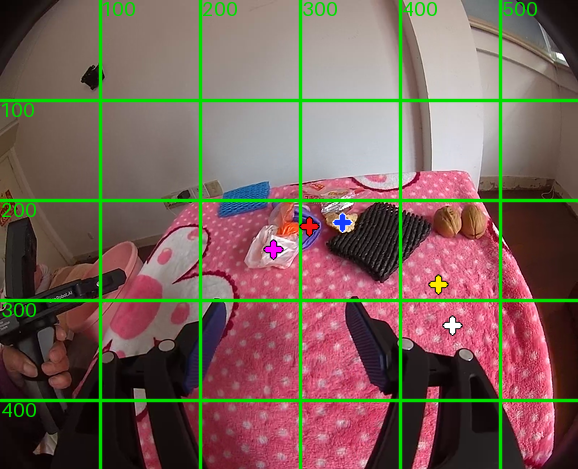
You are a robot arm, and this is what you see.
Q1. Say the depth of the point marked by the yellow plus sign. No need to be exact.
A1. Estimated at 17 cm.

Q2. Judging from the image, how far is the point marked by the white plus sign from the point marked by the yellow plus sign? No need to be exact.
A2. About 4 cm.

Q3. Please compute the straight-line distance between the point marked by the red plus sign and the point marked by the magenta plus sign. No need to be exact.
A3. Best guess: 6 cm.

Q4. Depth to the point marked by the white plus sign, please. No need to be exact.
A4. 14 cm, roughly.

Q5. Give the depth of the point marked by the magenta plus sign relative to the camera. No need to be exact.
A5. Roughly 21 cm from the viewpoint.

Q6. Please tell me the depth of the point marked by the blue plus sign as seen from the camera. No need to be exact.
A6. That's 24 cm.

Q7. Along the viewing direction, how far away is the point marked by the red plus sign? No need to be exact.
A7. Estimated at 25 cm.

